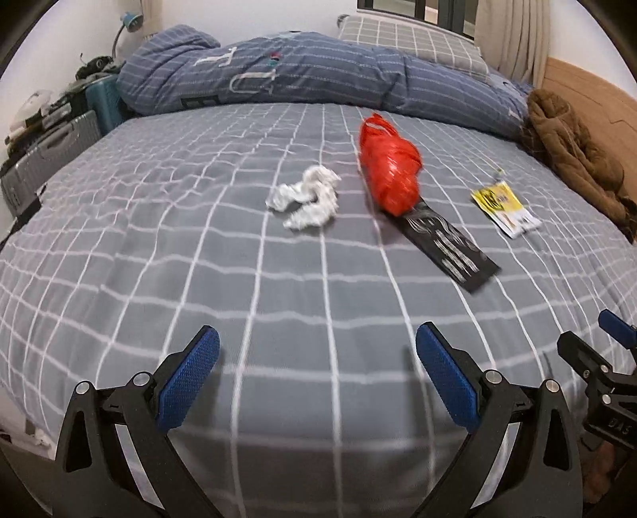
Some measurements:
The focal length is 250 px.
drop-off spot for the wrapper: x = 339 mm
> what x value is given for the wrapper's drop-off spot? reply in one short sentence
the drop-off spot is at x = 339 mm.
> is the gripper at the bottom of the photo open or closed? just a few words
it's open
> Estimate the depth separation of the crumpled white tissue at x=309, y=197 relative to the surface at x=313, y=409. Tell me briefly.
Around 11 cm, I think.
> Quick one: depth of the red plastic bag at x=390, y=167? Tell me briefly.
18 cm.
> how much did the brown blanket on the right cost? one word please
unknown
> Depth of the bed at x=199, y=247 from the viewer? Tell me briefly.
17 cm or so.
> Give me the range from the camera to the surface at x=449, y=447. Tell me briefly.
8 cm.
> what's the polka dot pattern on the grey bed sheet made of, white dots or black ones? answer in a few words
neither, it's a white grid
